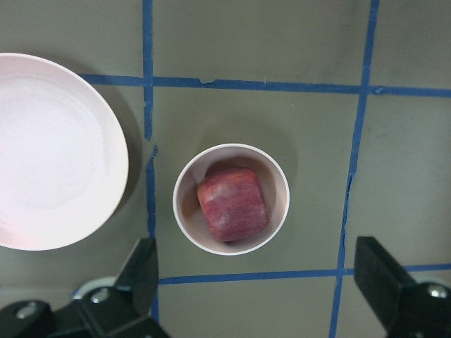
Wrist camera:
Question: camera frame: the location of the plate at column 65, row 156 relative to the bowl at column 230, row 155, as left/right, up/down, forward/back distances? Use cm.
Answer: Left by 17.4 centimetres, down by 0.2 centimetres, back by 1.5 centimetres.

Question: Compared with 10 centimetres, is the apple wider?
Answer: No.

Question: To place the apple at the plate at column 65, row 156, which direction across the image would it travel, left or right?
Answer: Left.

